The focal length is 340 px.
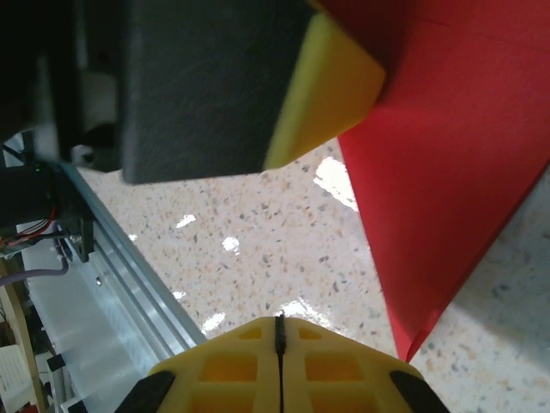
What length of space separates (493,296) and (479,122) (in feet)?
0.155

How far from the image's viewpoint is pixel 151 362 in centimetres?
30.2

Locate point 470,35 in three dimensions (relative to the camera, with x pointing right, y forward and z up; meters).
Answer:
(0.047, 0.080, 0.042)

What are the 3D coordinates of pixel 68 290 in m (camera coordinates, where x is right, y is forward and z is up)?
(-0.302, 0.484, -0.117)

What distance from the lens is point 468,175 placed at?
8.8 cm

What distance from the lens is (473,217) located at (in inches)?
3.52

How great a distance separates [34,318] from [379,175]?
1678 mm

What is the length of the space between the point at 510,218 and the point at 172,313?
225 millimetres

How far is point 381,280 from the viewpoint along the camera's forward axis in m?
0.115

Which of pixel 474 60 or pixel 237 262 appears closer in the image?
pixel 474 60

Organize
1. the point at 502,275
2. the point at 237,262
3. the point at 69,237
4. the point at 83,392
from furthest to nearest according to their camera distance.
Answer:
the point at 83,392 → the point at 69,237 → the point at 237,262 → the point at 502,275

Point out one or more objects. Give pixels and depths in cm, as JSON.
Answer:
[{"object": "paper", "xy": [455, 172], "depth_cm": 9.0}]

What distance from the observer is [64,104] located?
0.077m

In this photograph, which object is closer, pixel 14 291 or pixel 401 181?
pixel 401 181

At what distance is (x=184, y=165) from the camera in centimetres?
7.8

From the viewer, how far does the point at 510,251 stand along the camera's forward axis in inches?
3.41

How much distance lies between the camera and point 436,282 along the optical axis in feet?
0.331
